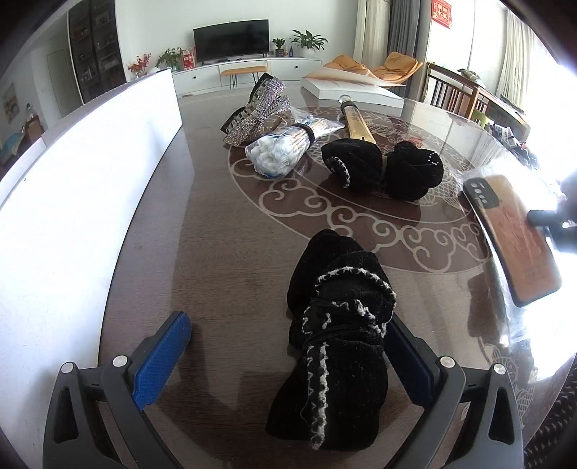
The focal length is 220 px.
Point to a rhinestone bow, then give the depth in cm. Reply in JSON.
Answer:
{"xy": [260, 108], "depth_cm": 19.7}

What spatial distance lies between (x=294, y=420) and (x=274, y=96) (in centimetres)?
25.3

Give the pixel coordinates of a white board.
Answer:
(83, 188)

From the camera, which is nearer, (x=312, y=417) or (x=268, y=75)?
(x=312, y=417)

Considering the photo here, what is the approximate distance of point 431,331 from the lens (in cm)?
11.0

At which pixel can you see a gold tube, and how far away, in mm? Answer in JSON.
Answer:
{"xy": [357, 123], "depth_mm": 256}

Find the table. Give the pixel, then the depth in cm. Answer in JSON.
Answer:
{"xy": [224, 231], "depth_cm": 15.6}

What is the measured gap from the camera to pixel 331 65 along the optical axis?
1.60 m

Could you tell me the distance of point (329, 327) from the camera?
7.8cm

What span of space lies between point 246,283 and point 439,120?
0.58 metres

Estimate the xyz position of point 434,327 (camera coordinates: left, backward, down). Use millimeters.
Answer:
(-96, -112, 49)

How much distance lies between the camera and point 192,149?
0.763 ft

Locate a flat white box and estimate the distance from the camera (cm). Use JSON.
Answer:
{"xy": [353, 90], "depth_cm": 34.9}

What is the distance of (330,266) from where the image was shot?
0.314ft

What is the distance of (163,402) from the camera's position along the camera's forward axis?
8.7cm

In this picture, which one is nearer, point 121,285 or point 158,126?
point 121,285

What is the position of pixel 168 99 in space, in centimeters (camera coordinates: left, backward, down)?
(15.7, -22.4, -20.9)

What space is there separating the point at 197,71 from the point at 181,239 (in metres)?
2.86

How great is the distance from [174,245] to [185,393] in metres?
0.10

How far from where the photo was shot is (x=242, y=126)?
0.21 metres

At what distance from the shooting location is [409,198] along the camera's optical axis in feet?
0.58

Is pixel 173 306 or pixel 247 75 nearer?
pixel 173 306
